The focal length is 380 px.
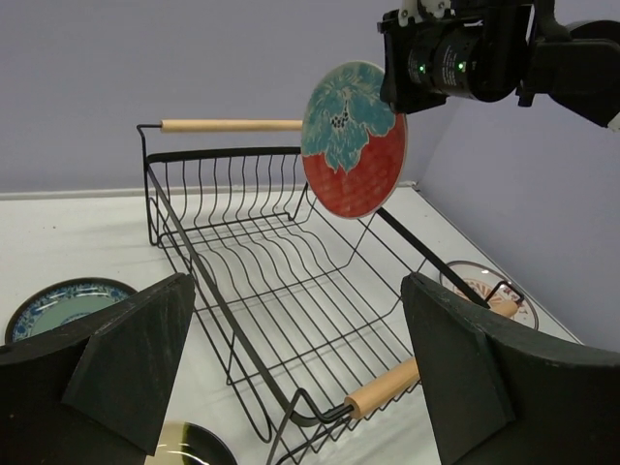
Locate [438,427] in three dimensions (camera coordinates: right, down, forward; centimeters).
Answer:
(3.7, 5.7, 11.2)

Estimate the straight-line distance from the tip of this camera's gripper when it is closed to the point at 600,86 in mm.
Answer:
254

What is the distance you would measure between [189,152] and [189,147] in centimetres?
15.8

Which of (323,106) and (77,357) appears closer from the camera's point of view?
(77,357)

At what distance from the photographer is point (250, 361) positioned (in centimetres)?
49.3

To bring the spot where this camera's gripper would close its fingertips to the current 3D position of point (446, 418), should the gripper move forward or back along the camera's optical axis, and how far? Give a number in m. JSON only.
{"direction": "back", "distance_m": 0.044}

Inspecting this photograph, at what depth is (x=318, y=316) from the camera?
1.929 feet

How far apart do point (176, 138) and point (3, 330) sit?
15.65 inches

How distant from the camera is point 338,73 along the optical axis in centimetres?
52.0

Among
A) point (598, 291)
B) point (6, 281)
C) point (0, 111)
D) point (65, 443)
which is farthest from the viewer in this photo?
point (598, 291)

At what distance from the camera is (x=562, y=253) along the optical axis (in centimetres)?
79.3

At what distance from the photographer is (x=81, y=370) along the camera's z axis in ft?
0.26

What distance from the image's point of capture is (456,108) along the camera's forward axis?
97.0cm

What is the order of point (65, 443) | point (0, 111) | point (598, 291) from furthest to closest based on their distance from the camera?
point (598, 291), point (0, 111), point (65, 443)

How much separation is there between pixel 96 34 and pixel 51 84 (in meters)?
0.10

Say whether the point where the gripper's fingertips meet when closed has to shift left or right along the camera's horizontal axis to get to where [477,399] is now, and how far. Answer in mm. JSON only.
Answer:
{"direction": "right", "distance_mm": 44}

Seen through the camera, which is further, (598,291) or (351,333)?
(598,291)

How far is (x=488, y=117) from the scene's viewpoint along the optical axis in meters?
0.90

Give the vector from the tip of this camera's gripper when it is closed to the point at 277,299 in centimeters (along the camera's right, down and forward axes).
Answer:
(-4.9, 8.0, 44.3)

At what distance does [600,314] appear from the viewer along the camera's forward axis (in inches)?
29.32

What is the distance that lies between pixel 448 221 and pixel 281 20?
615mm

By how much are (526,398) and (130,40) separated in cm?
65.7

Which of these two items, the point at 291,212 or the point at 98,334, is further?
the point at 291,212

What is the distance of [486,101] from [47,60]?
1.880ft

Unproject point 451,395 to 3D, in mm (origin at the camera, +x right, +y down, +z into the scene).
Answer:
(37, 42, 101)

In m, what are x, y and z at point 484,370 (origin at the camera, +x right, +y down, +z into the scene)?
(0.037, 0.029, 0.082)

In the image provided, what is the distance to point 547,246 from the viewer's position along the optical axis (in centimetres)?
81.6
